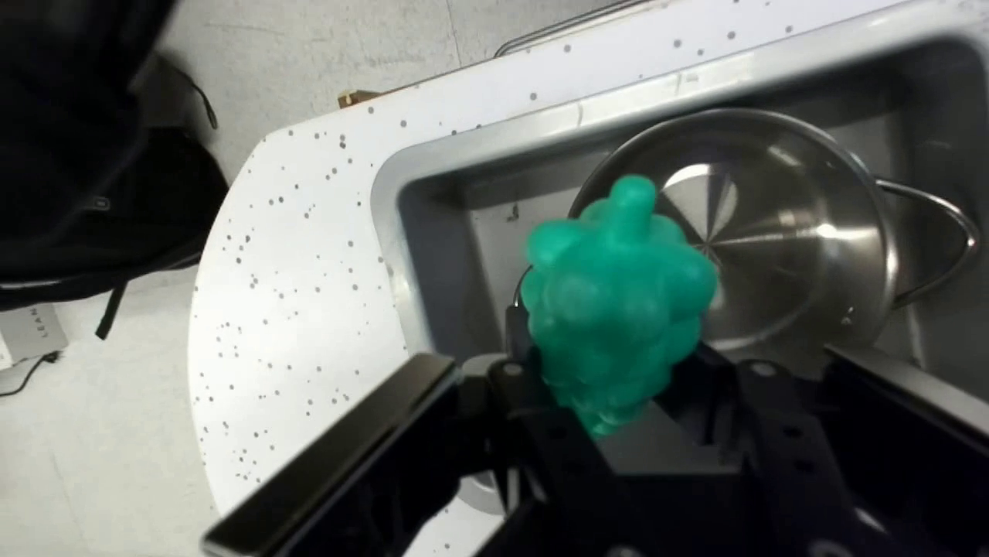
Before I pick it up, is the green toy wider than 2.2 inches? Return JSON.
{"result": false}
